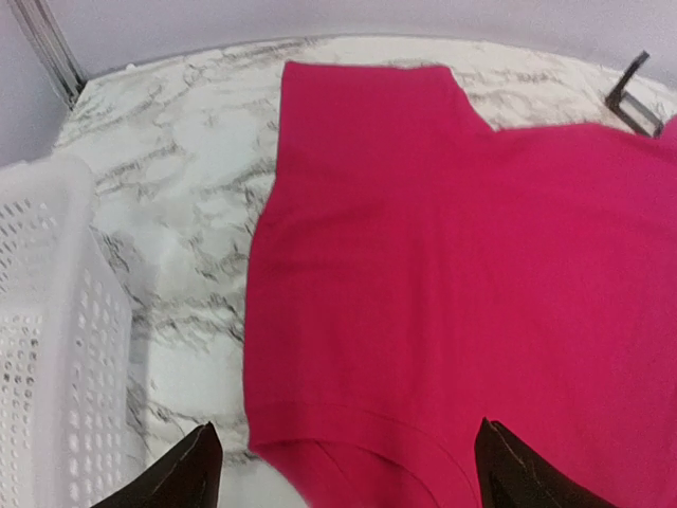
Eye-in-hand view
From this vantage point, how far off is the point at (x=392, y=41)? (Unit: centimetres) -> approximately 34.7 centimetres
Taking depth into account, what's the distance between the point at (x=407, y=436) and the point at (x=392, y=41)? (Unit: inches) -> approximately 15.0 inches
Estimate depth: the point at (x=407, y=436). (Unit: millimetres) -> approximately 176 millimetres
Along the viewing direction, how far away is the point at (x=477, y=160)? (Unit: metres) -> approximately 0.264 metres
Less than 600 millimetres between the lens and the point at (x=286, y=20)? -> yes
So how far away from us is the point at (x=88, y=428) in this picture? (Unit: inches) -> approximately 4.7 inches
